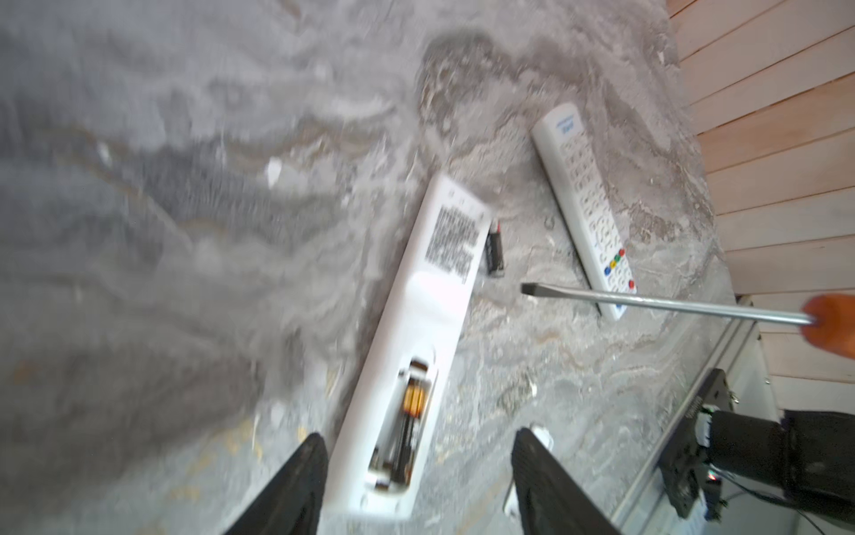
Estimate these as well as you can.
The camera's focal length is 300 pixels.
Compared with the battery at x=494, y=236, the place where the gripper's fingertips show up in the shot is lower.
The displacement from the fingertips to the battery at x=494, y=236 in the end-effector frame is 0.057 m right, 0.015 m up and 0.142 m forward.
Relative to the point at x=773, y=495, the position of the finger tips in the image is higher.
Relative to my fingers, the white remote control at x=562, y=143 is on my right.
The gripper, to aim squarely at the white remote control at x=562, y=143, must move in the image up.
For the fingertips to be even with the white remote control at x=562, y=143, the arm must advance 0.199 m.
